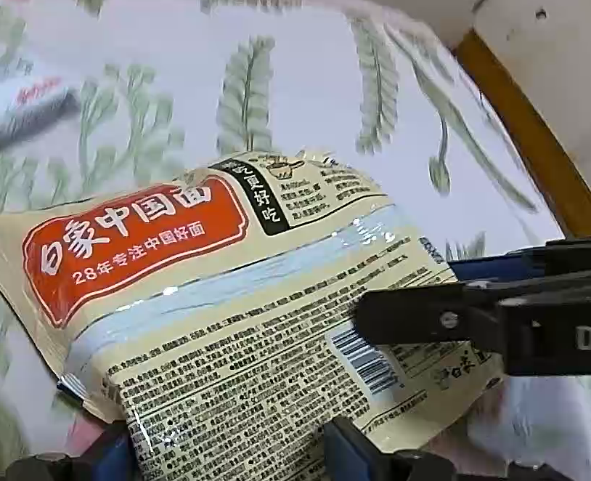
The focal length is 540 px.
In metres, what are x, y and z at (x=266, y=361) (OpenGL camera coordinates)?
(-0.008, -0.035, -0.157)

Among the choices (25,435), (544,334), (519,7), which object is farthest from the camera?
(519,7)

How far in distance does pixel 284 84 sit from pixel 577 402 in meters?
0.265

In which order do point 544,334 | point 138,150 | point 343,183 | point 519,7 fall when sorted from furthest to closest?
1. point 519,7
2. point 138,150
3. point 343,183
4. point 544,334

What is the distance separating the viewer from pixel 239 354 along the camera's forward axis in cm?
15.4

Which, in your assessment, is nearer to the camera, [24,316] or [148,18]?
[24,316]

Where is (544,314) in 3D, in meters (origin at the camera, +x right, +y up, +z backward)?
(0.062, -0.016, -0.124)

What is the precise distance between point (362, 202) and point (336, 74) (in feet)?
0.616

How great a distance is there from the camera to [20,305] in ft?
0.558

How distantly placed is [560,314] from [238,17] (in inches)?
12.30

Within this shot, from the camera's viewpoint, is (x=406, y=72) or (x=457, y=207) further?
(x=406, y=72)

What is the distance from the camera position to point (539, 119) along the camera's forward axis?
4.967 feet

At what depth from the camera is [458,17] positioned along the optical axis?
159.2cm

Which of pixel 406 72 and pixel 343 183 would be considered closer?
pixel 343 183

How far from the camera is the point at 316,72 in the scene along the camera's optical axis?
1.156 ft

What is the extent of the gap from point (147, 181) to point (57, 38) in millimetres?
116

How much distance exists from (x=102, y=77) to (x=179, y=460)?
20.8cm

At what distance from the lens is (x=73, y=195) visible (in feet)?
0.720

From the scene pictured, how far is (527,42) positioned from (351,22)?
1.353 metres

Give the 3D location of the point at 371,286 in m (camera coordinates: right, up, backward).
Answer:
(0.026, -0.015, -0.184)

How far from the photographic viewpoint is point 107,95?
258 millimetres

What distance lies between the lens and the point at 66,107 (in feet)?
0.798

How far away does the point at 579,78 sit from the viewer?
1386 millimetres
